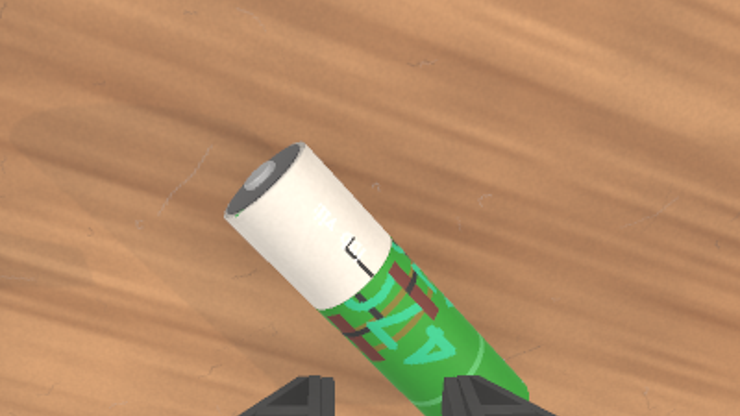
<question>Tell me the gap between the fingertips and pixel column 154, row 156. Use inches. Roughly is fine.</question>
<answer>2 in</answer>
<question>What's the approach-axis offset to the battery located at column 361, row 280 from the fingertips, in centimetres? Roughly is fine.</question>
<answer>1 cm</answer>
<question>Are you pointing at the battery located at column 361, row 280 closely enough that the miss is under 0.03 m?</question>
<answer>yes</answer>
